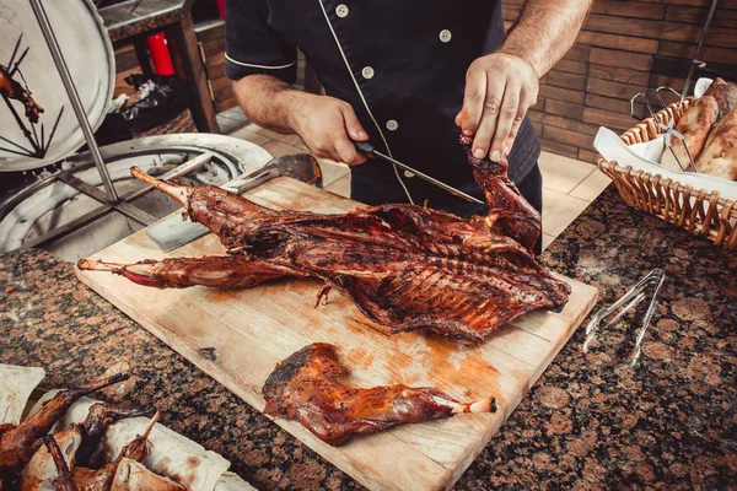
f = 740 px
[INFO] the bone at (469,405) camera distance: 36 inches
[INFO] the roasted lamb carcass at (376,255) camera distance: 45 inches
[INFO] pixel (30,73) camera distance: 59 inches
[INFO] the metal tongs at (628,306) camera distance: 42 inches
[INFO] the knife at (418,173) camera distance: 47 inches
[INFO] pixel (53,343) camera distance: 46 inches
